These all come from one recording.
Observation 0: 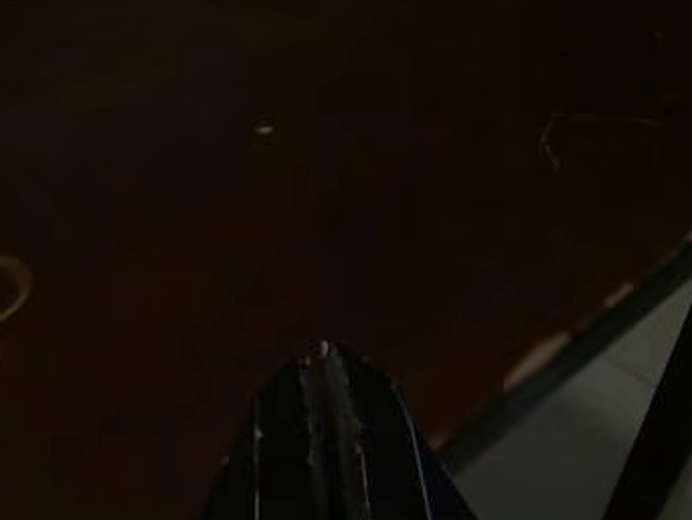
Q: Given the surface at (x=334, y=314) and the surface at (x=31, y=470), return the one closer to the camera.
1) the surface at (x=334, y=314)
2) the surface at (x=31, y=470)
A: 2) the surface at (x=31, y=470)
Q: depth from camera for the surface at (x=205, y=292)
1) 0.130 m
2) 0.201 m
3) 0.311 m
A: 3) 0.311 m
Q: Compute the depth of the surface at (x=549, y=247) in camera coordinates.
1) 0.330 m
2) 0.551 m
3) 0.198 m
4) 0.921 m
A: 1) 0.330 m
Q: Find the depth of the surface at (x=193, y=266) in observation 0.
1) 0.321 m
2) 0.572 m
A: 1) 0.321 m
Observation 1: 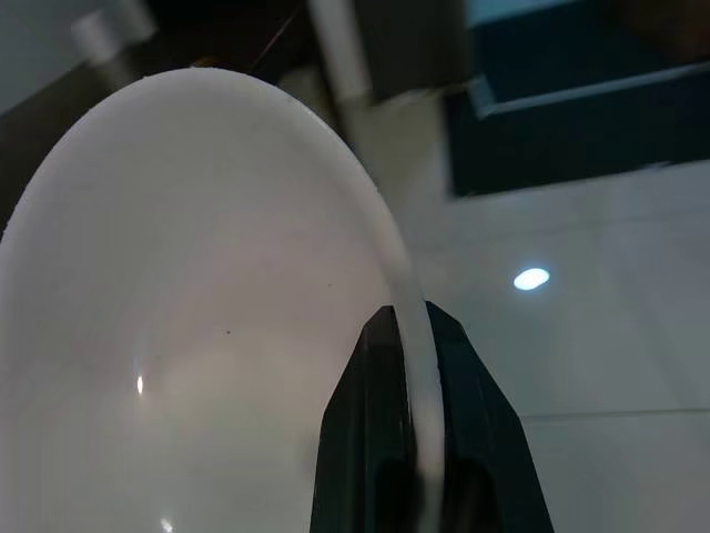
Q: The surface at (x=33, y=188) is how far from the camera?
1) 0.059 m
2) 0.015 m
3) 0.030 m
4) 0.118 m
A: 4) 0.118 m
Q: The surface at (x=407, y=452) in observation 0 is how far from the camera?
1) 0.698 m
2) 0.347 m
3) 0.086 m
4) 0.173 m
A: 3) 0.086 m
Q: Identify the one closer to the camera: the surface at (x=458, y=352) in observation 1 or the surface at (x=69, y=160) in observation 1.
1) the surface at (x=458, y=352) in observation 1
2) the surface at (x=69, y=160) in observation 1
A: 1) the surface at (x=458, y=352) in observation 1
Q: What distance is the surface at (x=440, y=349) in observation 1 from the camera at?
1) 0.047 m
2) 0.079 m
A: 2) 0.079 m
